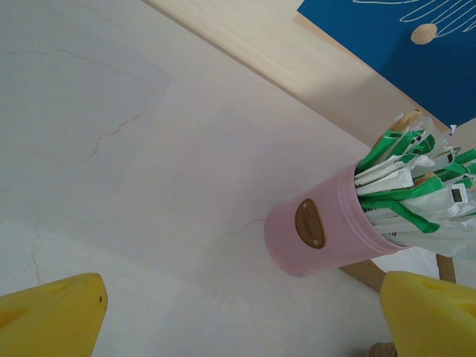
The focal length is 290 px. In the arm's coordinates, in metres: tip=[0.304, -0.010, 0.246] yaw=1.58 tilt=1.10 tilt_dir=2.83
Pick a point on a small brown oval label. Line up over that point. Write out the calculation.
Small brown oval label: pixel (309, 228)
Where the gripper would land: (110, 333)
Offset right in the picture ≈ 0.176 m
Offset up in the picture ≈ 0.105 m
Picture right, in the arm's axes = (cos(yaw), sin(yaw)) = (cos(1.58), sin(1.58)) = (-0.009, 1.000)
Picture up, in the arm's axes = (-sin(yaw), cos(yaw)) = (-1.000, -0.009)
Move = offset right × picture right + offset up × picture up = 0.176 × (-0.009, 1.000) + 0.105 × (-1.000, -0.009) = (-0.107, 0.175) m
Target = tip + move = (0.304, -0.010) + (-0.107, 0.175) = (0.197, 0.165) m
Length of the move = √((-0.107)² + 0.175²) = 0.205 m
Lined up before moving (within 0.02 m)? 0.205 ≥ 0.02, so no
